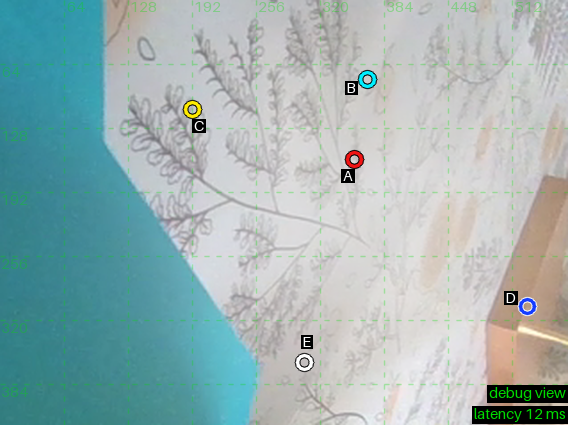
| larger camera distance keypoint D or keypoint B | keypoint D |
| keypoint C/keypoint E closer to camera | keypoint C |
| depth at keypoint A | 19.0 centimeters |
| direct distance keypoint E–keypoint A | 5.7 centimeters |
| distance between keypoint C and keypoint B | 7.6 centimeters |
